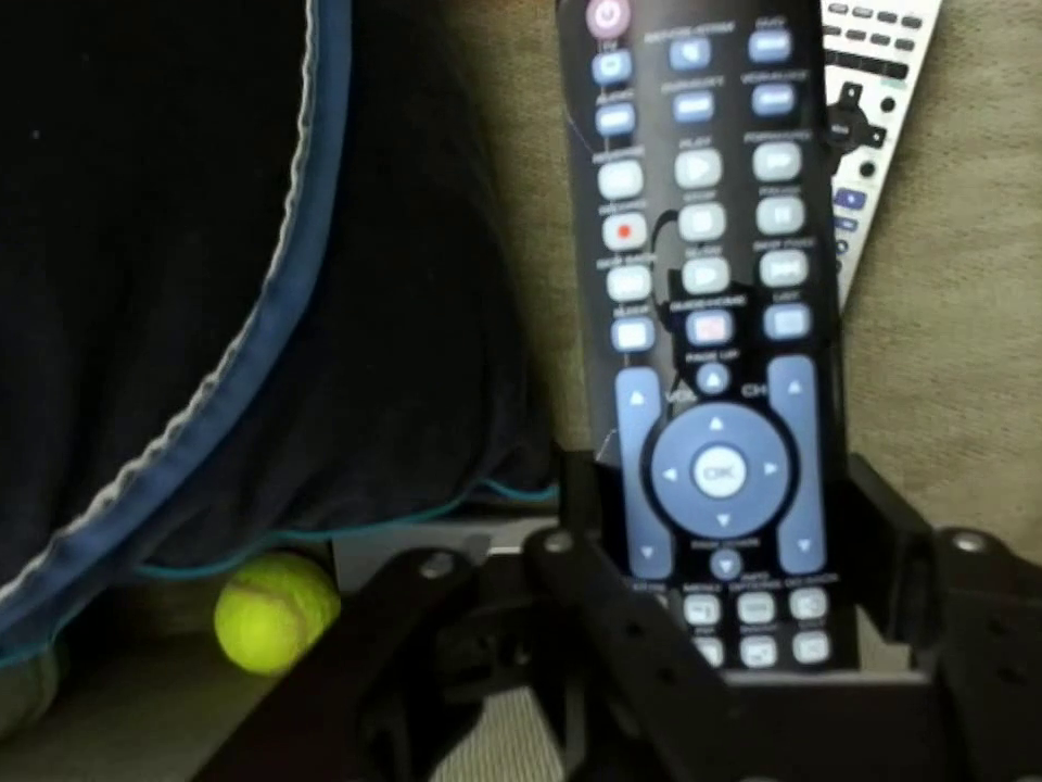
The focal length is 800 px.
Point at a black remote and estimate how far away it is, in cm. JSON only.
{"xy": [694, 88], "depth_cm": 14.1}
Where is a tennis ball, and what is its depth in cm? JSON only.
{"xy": [279, 601], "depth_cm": 41.0}
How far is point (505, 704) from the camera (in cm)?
35.1
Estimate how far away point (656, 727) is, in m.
0.08
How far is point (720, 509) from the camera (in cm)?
14.7
